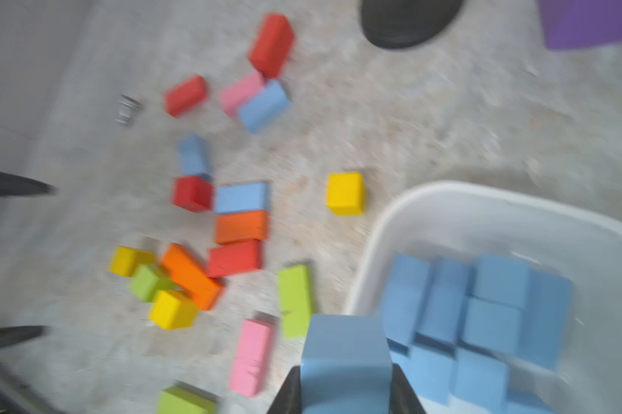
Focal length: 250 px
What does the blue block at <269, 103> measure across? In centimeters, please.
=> 3.5 cm
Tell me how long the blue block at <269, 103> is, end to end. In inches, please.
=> 2.5 in
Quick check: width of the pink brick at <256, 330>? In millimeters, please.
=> 32 mm
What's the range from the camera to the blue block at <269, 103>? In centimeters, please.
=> 29.9 cm
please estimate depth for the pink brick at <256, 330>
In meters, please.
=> 0.245 m
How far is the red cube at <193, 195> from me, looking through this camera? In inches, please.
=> 11.3 in
